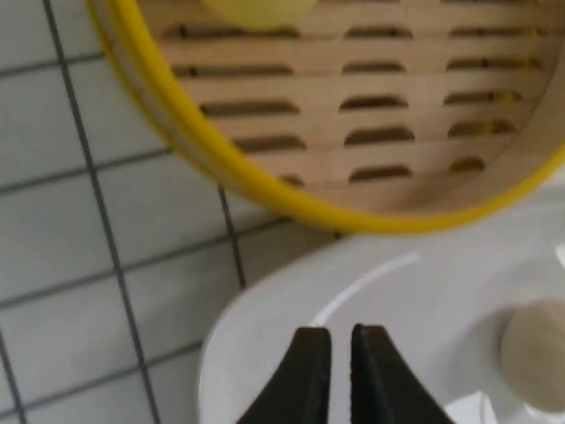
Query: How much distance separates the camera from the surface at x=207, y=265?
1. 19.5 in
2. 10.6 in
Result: 2.
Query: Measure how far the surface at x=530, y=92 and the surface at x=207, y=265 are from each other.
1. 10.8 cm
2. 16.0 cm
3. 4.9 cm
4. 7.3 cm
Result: 2.
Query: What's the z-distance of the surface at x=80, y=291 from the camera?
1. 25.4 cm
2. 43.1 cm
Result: 1.
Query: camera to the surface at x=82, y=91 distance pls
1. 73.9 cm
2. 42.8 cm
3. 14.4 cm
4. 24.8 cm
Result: 4.
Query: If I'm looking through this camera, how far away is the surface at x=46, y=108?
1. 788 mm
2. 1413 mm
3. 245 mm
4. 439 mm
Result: 3.
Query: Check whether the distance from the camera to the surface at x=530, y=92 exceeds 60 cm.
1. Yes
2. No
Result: 2.
